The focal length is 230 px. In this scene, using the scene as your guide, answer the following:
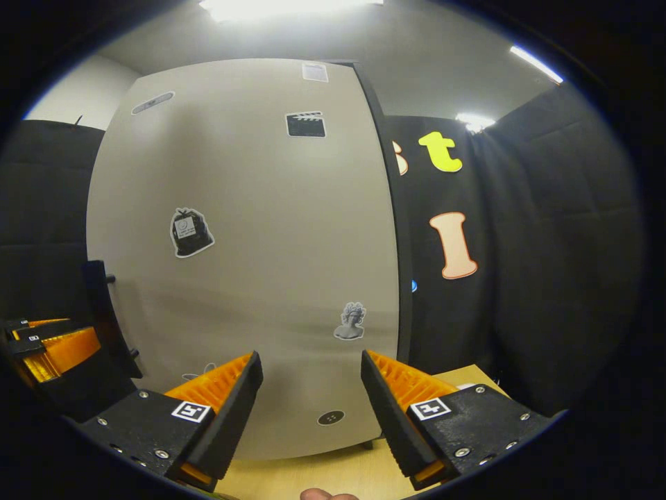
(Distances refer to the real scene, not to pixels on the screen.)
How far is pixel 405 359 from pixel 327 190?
283 millimetres

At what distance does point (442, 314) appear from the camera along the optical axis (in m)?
0.760

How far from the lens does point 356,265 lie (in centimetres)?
25.6

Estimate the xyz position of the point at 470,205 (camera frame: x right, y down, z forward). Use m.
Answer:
(0.632, -0.232, 0.845)

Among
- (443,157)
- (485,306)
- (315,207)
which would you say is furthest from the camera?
(443,157)

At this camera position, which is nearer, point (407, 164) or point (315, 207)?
point (315, 207)

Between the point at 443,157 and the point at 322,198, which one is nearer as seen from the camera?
the point at 322,198

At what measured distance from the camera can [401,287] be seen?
0.267 meters

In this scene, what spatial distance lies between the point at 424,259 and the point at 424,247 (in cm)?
5.3

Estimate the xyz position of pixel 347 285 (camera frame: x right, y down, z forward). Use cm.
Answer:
(1.7, 4.7, 25.3)

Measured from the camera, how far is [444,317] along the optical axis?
0.759 m

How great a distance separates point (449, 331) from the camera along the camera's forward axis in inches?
29.59

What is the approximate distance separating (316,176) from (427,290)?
0.707 m

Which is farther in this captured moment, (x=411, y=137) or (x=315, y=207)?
(x=411, y=137)

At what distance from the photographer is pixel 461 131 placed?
3.034 ft

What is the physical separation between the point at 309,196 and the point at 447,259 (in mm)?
749

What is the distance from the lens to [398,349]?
0.266 metres

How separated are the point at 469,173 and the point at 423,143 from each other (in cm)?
29.4

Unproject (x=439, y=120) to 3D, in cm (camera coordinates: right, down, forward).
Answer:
(65.4, -85.8, 96.7)

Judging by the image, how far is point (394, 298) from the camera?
10.44 inches

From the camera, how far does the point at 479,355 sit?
74.8cm

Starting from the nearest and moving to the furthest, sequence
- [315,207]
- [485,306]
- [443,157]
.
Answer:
[315,207] < [485,306] < [443,157]

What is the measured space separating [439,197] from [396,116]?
0.643m
